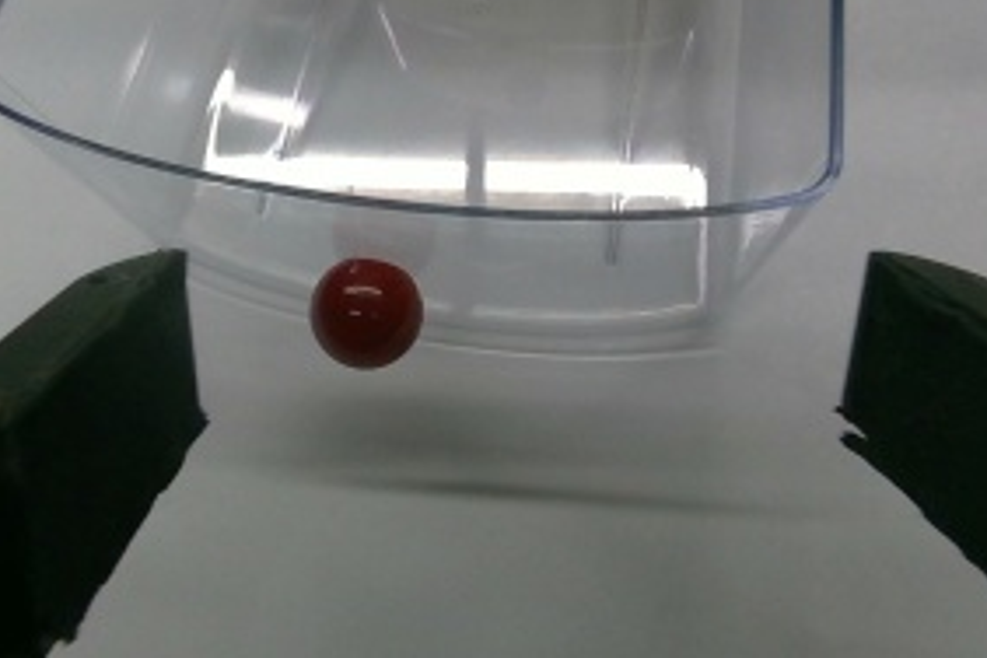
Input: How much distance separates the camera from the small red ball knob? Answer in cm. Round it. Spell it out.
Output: Eleven centimetres.
